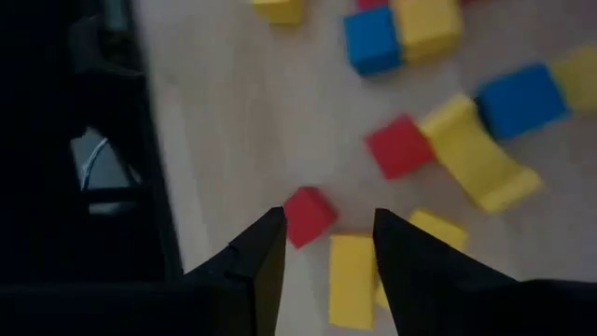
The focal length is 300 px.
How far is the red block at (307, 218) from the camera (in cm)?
19.0
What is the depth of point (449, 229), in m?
0.160
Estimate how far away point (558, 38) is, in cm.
17.1
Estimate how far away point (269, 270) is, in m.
0.073
